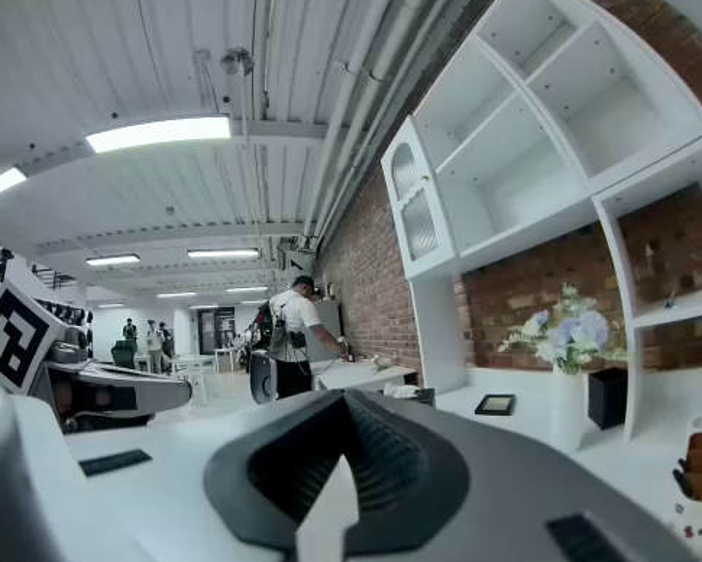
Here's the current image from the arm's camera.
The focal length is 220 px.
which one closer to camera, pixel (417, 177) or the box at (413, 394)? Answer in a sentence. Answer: Of pixel (417, 177) and the box at (413, 394), the lower depth value goes to the box at (413, 394).
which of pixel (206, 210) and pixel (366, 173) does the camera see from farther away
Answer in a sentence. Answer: As for pixel (206, 210) and pixel (366, 173), the farther away is pixel (206, 210).
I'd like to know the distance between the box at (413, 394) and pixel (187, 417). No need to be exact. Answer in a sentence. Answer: Pixel (187, 417) lies at a distance from the box at (413, 394) of about 10 feet.
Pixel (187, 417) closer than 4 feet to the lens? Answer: no
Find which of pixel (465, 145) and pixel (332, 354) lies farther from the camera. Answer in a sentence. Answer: Looking at pixel (465, 145) and pixel (332, 354), the one further back is pixel (332, 354).
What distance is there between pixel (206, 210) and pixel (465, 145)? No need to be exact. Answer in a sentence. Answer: In the real scene, pixel (206, 210) and pixel (465, 145) are separated by 10 feet, point to point.
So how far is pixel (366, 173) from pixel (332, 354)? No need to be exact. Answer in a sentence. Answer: The direct distance between pixel (366, 173) and pixel (332, 354) works out to 7 feet.
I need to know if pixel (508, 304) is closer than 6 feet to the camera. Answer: yes
